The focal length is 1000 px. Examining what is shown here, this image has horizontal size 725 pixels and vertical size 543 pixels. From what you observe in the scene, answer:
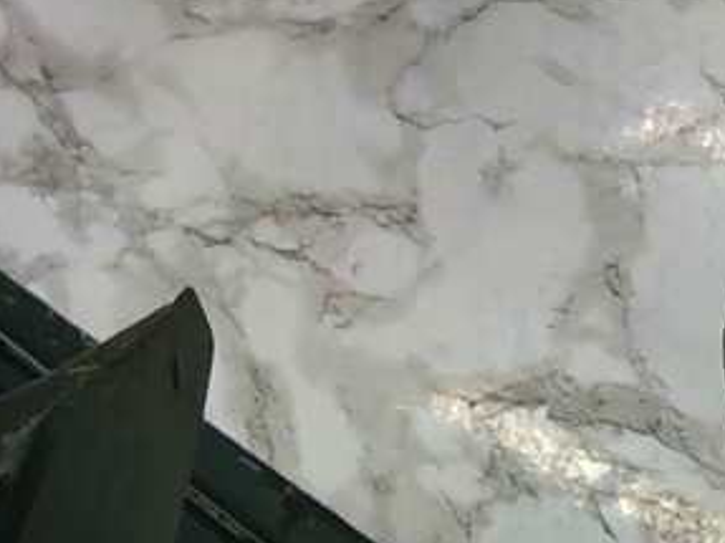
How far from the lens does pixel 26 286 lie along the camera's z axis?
1.705 ft

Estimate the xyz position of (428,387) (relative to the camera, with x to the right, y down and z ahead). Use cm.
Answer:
(2.4, 4.2, 36.3)

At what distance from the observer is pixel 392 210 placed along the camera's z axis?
1.254 feet

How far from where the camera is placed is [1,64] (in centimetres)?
56.0

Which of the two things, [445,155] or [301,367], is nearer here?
[445,155]

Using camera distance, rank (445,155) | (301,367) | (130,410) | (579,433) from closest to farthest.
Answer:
(130,410) < (579,433) < (445,155) < (301,367)

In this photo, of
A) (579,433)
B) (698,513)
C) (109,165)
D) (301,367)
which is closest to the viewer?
(698,513)

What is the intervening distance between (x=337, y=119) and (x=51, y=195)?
7.19 inches

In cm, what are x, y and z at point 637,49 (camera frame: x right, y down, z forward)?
(9.3, -7.6, 32.5)

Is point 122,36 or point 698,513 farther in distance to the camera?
point 122,36

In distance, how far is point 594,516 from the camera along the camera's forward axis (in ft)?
1.04

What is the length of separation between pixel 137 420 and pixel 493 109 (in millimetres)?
256

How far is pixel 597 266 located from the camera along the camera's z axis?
326mm

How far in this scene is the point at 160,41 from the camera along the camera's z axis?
0.48 metres

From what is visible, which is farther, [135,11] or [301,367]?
[135,11]

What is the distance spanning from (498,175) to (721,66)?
0.289 ft

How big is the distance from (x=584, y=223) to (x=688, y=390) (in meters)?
0.07

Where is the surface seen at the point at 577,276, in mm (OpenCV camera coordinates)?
(73, 2, 331)

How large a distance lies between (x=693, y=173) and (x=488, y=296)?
8.5cm

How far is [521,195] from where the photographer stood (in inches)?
13.69

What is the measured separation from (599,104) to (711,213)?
0.185 feet

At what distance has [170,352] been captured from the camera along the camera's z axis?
5.40 inches

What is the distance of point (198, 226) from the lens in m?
0.45
